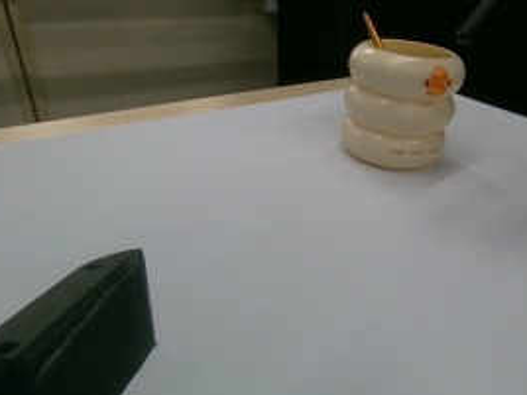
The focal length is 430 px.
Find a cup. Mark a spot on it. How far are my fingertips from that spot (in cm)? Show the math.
Where the fingertips would meet: at (349, 261), depth ≈ 11.2 cm
Cup: at (408, 75), depth ≈ 34.0 cm
Forward = object depth - fingertip depth = 34.0 - 11.2 = 22.8 cm
Right of the fingertips ≈ 6.9 cm
Down from the fingertips ≈ -13.5 cm
Distance = sqrt(forward^2 + right^2 + down^2) = sqrt(22.8^2 + 6.9^2 + (-13.5)^2) = 27.4 cm
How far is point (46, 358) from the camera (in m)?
0.06
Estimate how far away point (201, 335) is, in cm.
20.9
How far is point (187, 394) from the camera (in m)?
0.18
